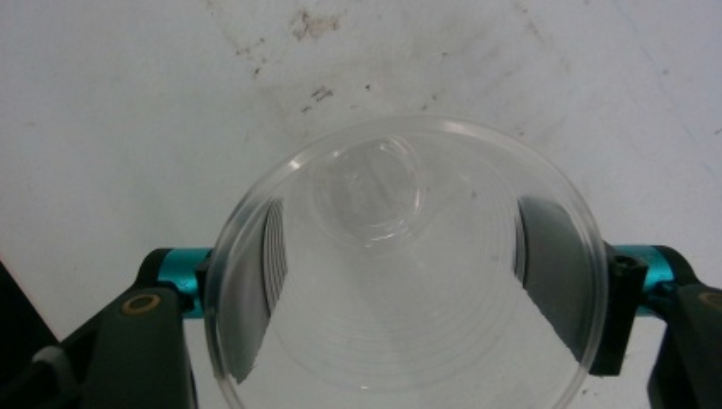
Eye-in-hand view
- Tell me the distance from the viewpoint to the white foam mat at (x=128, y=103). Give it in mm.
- approx. 164 millimeters
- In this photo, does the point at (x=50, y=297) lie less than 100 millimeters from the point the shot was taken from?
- no
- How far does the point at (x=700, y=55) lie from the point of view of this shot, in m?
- approx. 0.171 meters
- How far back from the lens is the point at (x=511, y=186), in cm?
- approx. 17.1 centimeters
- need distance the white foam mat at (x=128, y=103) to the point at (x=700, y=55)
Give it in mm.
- approx. 263 millimeters
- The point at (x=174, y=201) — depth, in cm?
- approx. 16.8 centimeters
